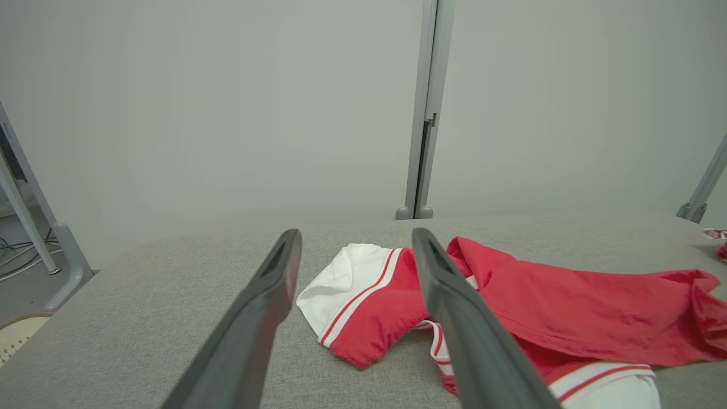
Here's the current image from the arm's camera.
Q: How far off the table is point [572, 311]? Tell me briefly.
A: It's 1.3 in up.
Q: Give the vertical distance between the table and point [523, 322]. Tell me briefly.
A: It's 1.5 in up.
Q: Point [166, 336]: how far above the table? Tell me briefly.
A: Its height is 0.0 in.
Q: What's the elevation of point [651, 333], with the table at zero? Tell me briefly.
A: Its height is 0.7 in.
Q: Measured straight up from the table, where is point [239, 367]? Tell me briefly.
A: Its height is 6.6 in.
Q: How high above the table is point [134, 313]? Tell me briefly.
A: Its height is 0.0 in.
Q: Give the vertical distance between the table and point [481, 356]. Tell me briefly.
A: Its height is 6.5 in.
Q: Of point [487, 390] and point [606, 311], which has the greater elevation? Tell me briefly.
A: It's point [487, 390].
